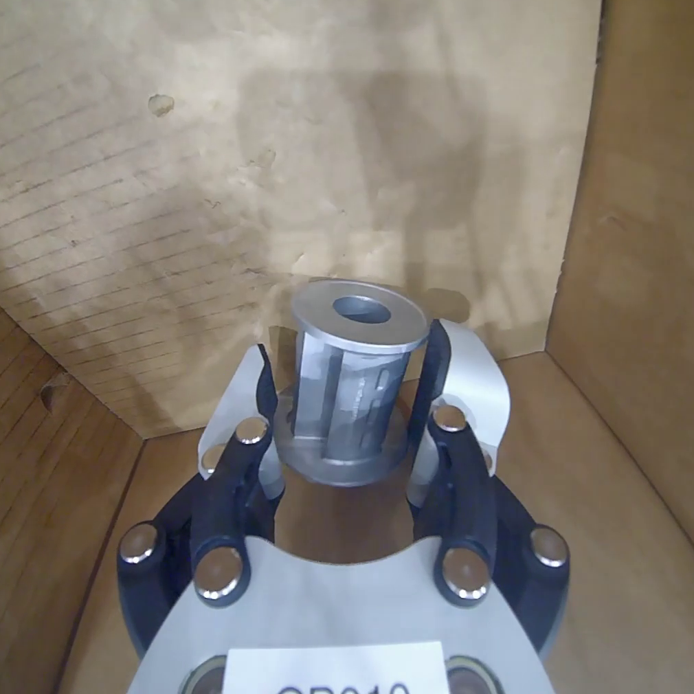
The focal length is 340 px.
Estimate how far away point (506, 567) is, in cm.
6.5
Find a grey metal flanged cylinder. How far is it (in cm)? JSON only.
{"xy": [341, 430], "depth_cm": 10.7}
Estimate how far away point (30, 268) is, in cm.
11.0
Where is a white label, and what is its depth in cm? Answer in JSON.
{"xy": [393, 667], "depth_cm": 4.7}
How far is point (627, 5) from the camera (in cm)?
8.0
